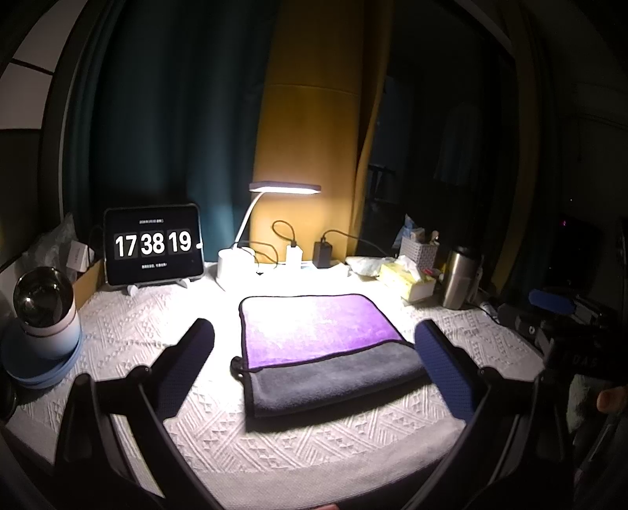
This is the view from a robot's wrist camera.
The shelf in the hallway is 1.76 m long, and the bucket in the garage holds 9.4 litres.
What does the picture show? A purple and grey cloth lies partly folded on a white quilted table cover, with a lit lamp, a digital clock display and other items behind it and dark gripper arms in front.
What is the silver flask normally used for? Holding drinks
Let me know the depth of the lit desk lamp @ [285, 188]. 42.2 cm.
Given the towel @ [318, 334] and the surface at [194, 154], return the one farther from the camera. The surface at [194, 154].
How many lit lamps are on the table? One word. One
Judge whether the surface at [204, 350] lies more than 4 cm away from the camera. Write 1 for yes and 0 for no. 1
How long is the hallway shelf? The hallway shelf is 1.76 m long.
Distance of the tablet clock @ [153, 245] from the lens? 47.6 cm.
